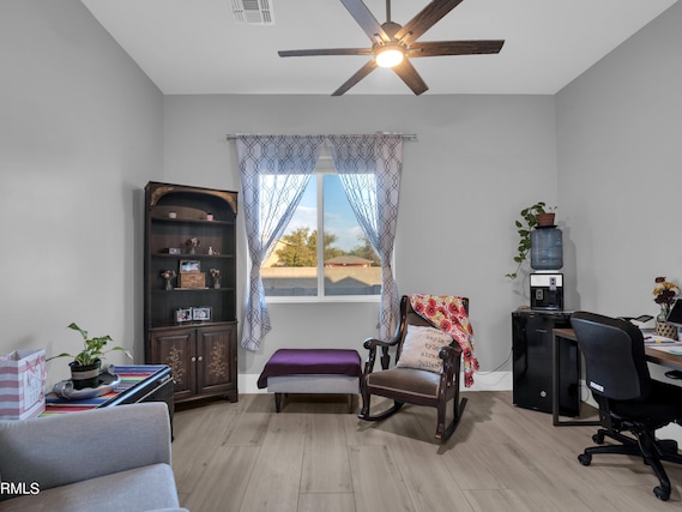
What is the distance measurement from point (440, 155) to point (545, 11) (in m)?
1.48

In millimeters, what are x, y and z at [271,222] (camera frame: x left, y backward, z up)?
(704, -3756, 339)

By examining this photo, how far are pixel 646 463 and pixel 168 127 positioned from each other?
478cm

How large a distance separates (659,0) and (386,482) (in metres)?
3.63

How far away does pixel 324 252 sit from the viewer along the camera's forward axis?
12.9ft

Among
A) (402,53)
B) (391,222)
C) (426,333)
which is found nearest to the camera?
(402,53)

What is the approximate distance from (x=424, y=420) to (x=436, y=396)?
57 cm

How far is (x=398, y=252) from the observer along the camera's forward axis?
12.7ft

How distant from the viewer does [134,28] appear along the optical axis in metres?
2.77

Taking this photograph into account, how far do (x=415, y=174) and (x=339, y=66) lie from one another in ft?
4.21

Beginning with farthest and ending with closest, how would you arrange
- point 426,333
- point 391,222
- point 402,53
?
point 391,222 → point 426,333 → point 402,53

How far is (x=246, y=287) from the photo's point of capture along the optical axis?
12.5 ft

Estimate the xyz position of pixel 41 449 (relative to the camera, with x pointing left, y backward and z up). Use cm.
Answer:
(115, -142, -74)

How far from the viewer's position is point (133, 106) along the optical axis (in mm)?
3178

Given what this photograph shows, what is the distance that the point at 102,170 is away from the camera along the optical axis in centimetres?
270

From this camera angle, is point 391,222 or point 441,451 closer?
point 441,451

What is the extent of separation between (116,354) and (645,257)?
4143mm

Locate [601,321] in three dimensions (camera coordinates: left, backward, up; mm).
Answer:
(-1521, -2200, -386)

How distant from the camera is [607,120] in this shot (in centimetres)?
323

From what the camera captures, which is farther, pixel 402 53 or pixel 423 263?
pixel 423 263

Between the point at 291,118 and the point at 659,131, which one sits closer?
the point at 659,131

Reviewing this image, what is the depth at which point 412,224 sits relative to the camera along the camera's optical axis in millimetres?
3882

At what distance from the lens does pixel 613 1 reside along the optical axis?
2.57m
